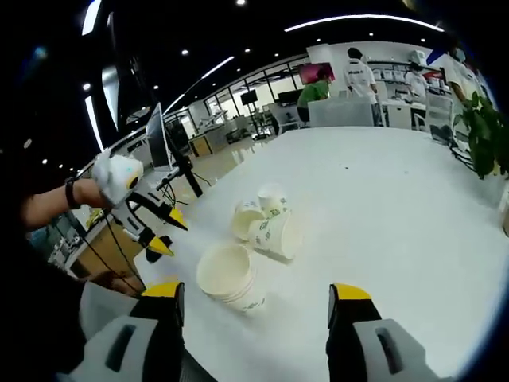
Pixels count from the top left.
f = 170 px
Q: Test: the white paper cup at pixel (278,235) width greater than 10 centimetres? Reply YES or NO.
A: NO
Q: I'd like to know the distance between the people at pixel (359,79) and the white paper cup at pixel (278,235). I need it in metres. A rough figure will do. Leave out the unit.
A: 2.29
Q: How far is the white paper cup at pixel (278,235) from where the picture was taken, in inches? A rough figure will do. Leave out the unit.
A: 10
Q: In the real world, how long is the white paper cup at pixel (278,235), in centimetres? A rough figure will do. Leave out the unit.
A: 9
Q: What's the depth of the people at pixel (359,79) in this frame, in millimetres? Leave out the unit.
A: 1322
